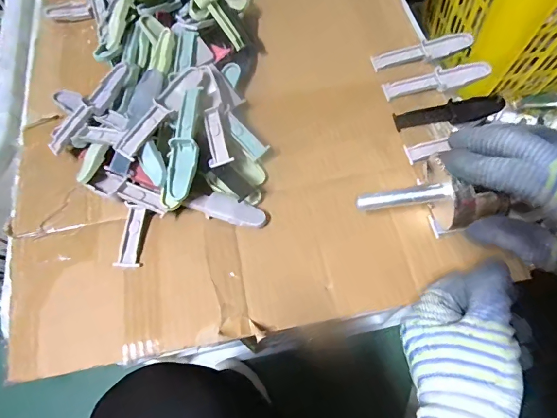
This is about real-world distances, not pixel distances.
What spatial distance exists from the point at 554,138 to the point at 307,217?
0.185 metres

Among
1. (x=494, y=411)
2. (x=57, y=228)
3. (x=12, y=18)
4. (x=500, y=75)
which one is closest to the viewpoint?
(x=494, y=411)

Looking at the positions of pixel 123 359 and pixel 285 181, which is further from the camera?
pixel 285 181

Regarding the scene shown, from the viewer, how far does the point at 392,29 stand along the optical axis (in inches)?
16.78

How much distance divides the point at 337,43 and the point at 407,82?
9.7 centimetres

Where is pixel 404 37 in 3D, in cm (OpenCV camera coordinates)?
(13.6, -18.6, 41.4)

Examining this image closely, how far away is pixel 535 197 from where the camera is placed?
0.764 ft

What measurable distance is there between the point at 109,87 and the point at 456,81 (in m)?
0.337

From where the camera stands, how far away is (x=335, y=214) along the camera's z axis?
1.095 feet

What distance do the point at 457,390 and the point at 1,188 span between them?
1.562 ft

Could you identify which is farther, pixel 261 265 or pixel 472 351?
pixel 261 265

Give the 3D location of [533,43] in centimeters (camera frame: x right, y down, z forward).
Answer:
(49.6, -32.1, 74.1)

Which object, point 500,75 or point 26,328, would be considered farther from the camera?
point 500,75

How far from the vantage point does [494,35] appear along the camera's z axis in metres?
0.757

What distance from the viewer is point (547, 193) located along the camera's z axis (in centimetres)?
22.8

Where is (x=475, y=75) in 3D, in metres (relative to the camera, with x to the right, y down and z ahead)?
(0.195, -0.133, 0.378)

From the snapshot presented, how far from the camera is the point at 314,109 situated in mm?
386

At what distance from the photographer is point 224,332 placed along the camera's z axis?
292mm

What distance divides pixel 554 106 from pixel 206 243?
34.15 inches

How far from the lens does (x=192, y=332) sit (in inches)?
11.53

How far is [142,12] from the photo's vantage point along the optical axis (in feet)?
1.246

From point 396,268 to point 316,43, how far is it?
0.272m

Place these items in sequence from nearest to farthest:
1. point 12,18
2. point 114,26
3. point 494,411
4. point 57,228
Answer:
point 494,411 → point 57,228 → point 114,26 → point 12,18
